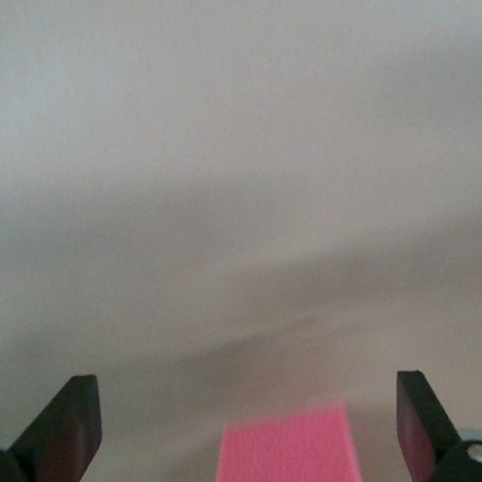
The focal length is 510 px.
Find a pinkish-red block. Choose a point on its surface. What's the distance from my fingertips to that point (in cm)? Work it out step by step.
Where the fingertips would meet: at (250, 379), depth ≈ 16.4 cm
Pinkish-red block: at (294, 460), depth ≈ 18.4 cm
Forward = object depth - fingertip depth = 18.4 - 16.4 = 2.0 cm
Right of the fingertips ≈ 1.5 cm
Down from the fingertips ≈ 3.8 cm
Straight-line distance = √(forward² + right² + down²) = √(2.0² + 1.5² + 3.8²) = 4.5 cm
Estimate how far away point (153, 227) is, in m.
0.22
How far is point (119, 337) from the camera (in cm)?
23.6
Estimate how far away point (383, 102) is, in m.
0.21
